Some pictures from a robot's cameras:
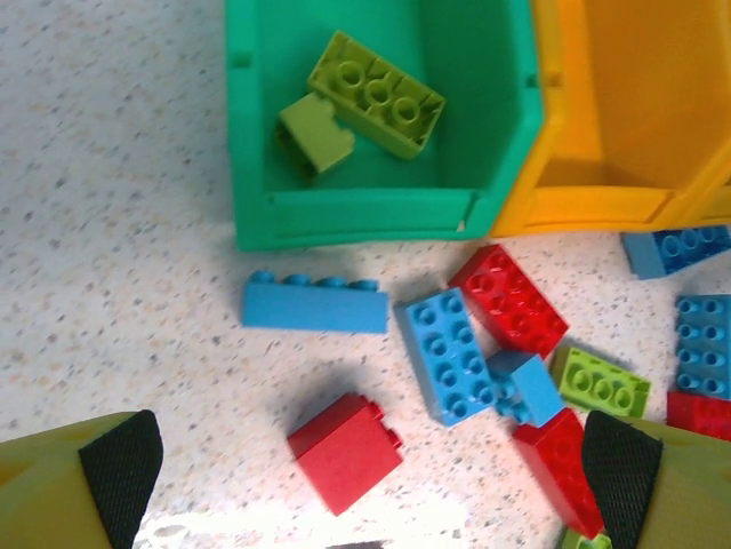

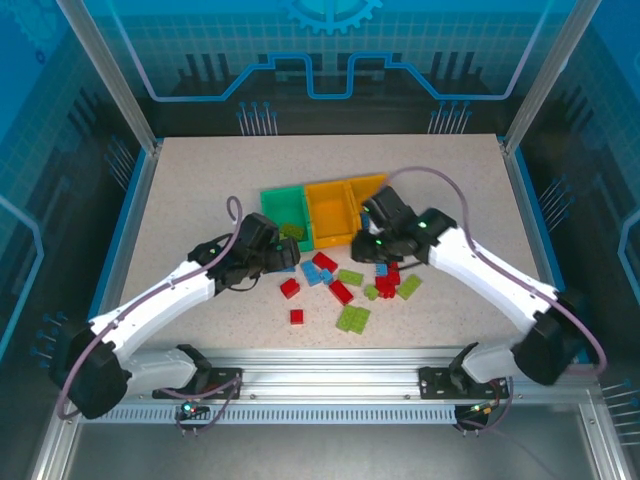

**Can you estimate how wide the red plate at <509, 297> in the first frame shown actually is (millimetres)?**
34 millimetres

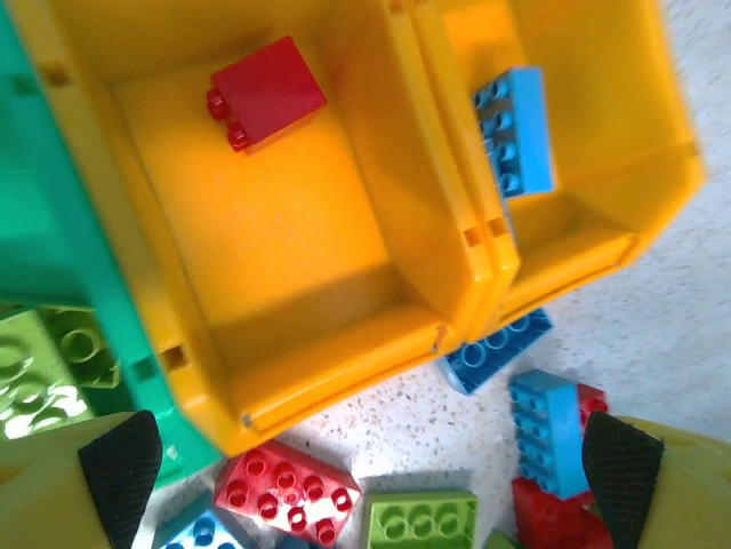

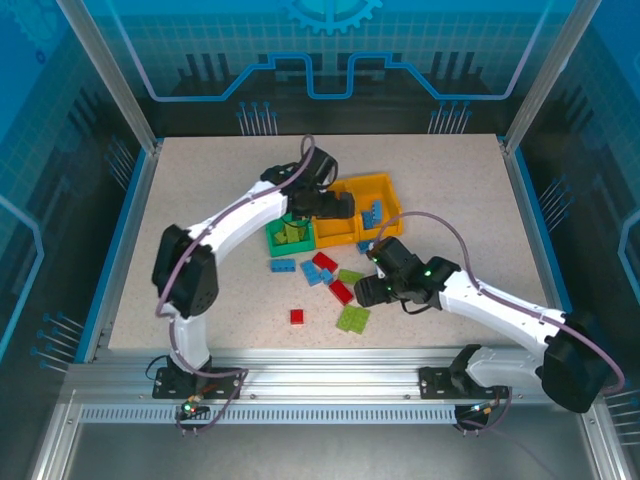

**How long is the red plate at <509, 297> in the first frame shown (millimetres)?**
66 millimetres

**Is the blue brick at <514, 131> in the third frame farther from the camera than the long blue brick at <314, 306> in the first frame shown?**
yes

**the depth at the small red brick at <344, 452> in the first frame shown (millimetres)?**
191 millimetres

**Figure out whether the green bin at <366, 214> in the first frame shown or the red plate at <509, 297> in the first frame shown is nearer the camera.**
the green bin

